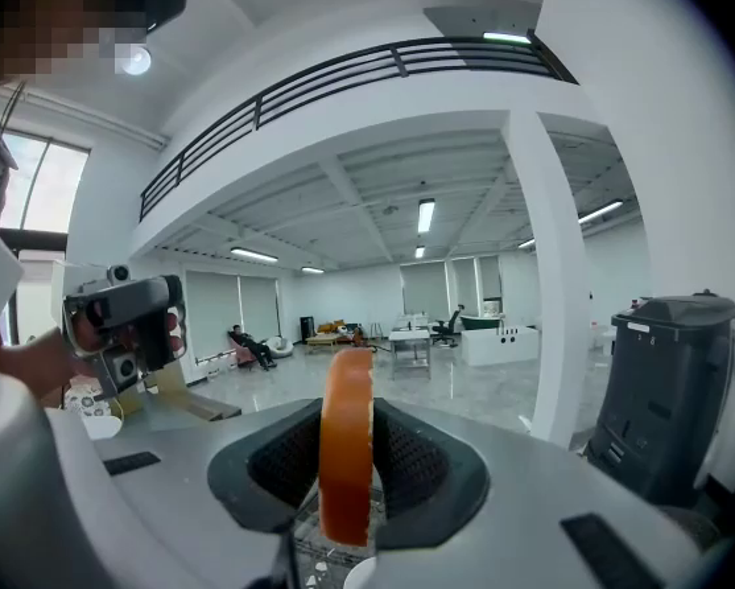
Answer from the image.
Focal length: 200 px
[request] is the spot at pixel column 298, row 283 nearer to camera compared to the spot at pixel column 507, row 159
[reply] no
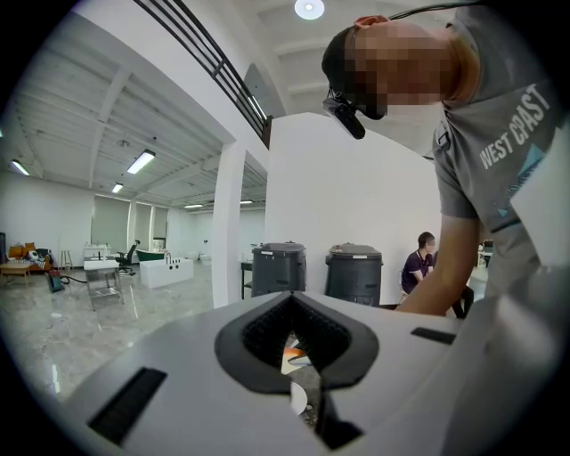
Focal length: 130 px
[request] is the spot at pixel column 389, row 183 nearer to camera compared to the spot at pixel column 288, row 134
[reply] yes
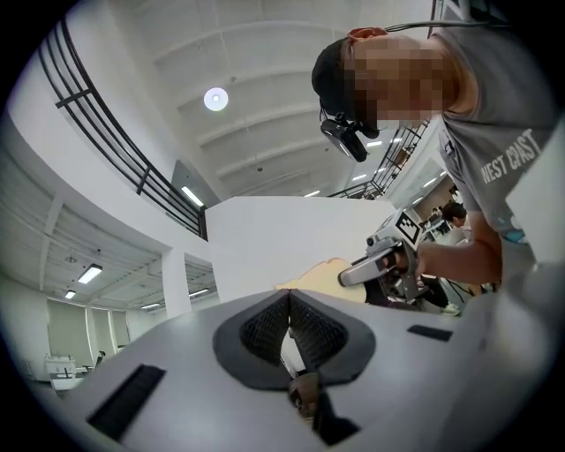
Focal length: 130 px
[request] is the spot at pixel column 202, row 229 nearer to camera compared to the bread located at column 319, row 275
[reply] no
